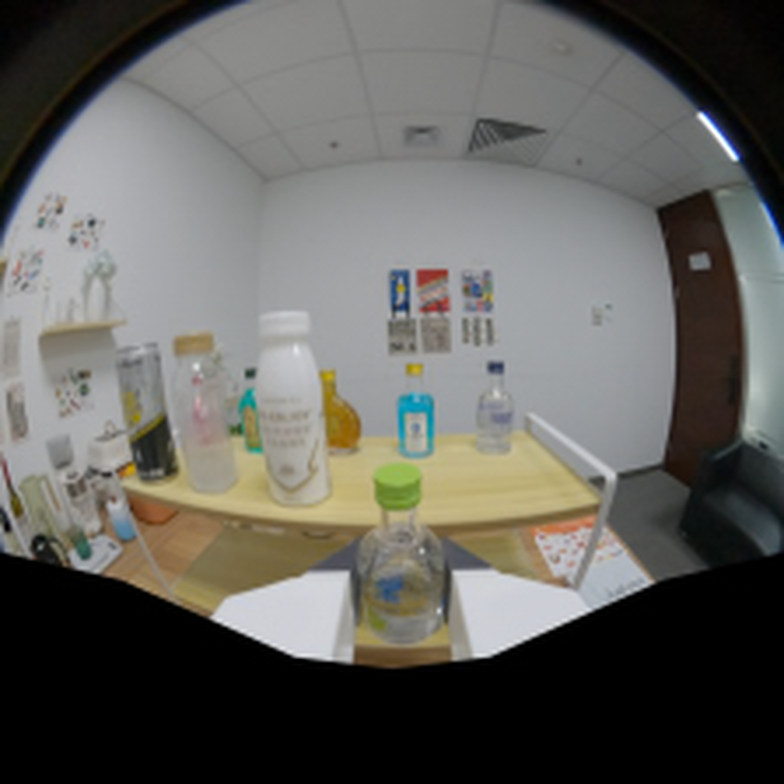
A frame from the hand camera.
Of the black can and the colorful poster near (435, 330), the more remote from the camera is the colorful poster.
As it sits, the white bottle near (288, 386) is 0.143 metres tall.
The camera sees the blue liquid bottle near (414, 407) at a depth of 0.307 metres.
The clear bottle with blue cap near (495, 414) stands 0.092 metres high.
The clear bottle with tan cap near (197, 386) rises 0.136 metres from the table.
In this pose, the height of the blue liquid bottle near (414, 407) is 0.091 metres.
